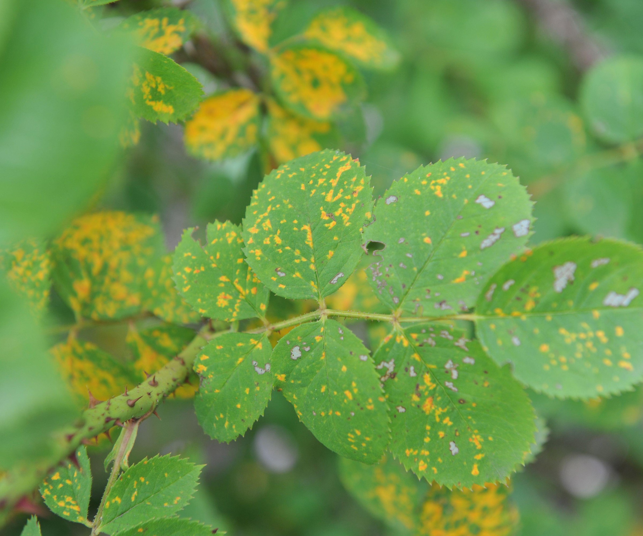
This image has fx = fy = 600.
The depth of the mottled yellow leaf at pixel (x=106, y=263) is 5.4 in.
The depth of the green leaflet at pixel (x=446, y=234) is 4.0 in.
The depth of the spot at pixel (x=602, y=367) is 3.9 in.
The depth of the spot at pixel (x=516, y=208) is 3.8 in.
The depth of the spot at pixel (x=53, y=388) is 2.4 in.
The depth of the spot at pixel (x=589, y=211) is 7.0 in.
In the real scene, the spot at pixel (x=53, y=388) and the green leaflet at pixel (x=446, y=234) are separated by 2.6 in, point to point.
